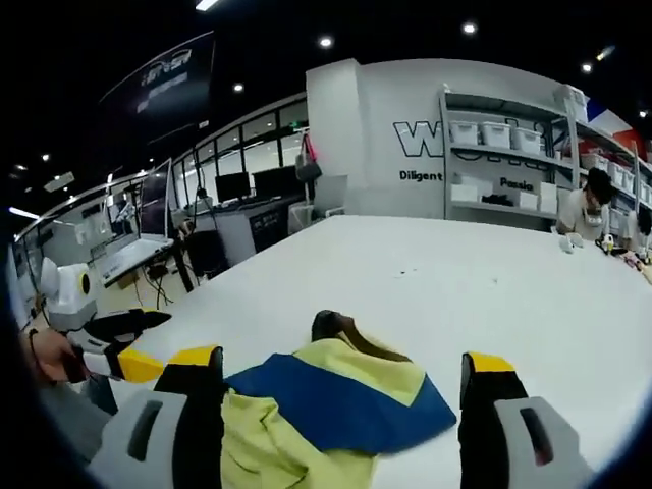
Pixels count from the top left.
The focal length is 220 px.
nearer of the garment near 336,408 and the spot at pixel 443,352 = the garment near 336,408
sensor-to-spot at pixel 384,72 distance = 198.6 cm
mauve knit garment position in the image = not in frame
